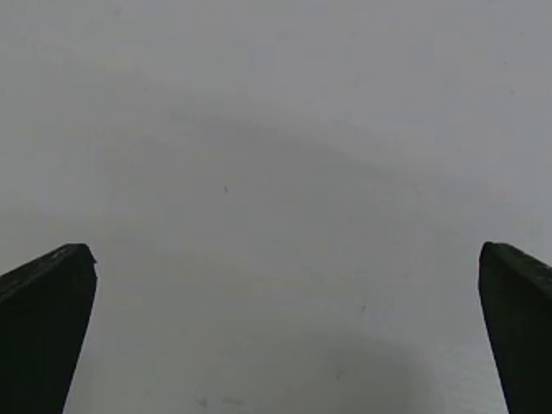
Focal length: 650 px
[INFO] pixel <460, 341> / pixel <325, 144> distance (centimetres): 8.0
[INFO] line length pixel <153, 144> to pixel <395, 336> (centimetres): 10.9
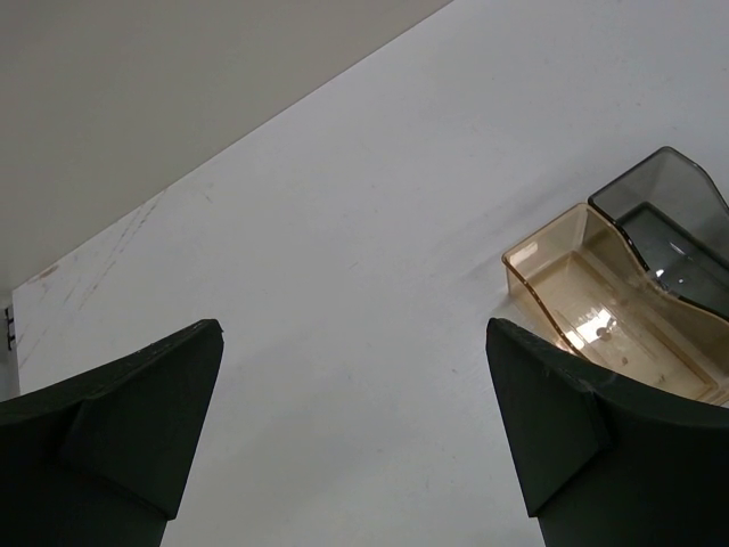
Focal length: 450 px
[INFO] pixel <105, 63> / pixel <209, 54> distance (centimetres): 10.7
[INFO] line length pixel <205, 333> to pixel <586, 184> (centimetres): 39.6
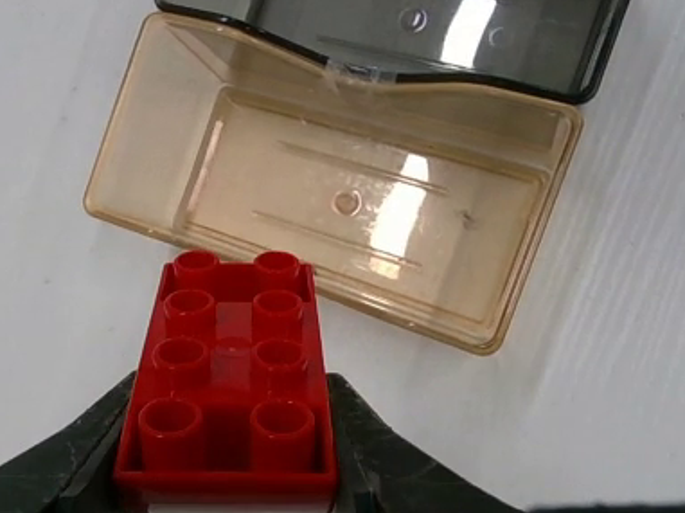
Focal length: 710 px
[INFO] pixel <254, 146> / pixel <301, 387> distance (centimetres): 21.5
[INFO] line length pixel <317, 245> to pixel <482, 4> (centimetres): 11.7
